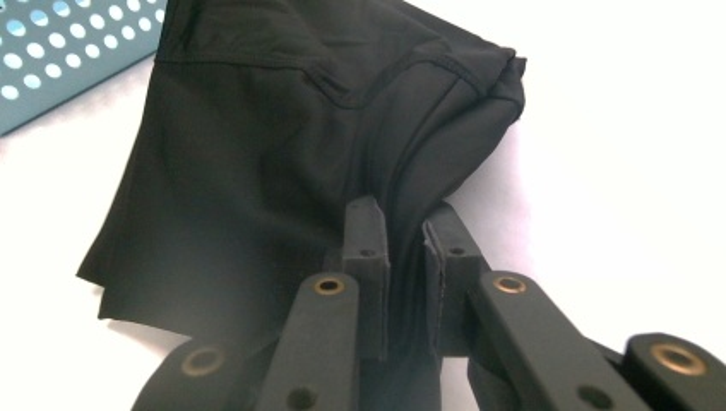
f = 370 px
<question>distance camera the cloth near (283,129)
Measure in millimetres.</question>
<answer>171 mm</answer>
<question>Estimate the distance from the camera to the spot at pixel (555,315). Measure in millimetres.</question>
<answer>61 mm</answer>
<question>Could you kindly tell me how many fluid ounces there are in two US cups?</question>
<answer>There are 16 US fluid ounces in two US cups.</answer>
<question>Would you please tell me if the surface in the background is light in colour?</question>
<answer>Yes, it is.</answer>
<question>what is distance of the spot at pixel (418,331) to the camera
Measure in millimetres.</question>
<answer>98 mm</answer>
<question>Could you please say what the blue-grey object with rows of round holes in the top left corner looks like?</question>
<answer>Part of a perforated plastic basket</answer>
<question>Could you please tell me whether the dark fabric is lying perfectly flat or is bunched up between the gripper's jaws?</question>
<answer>Bunched up between the jaws</answer>
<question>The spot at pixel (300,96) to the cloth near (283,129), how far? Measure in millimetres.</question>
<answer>17 mm</answer>
